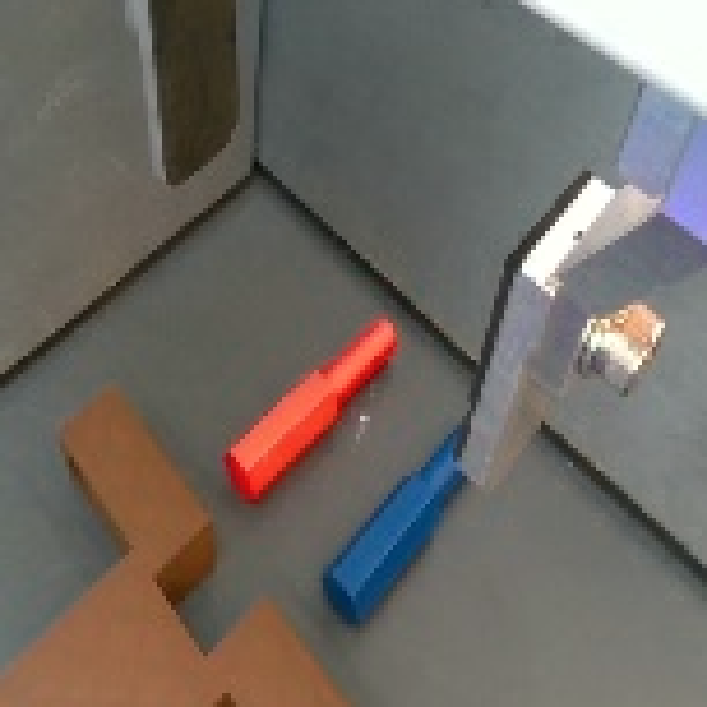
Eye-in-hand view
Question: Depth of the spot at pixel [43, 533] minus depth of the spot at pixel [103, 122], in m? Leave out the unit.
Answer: -0.07

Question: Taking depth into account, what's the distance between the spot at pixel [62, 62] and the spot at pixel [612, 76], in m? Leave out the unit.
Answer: 0.27

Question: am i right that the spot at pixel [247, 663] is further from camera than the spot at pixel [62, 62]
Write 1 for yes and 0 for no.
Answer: 0

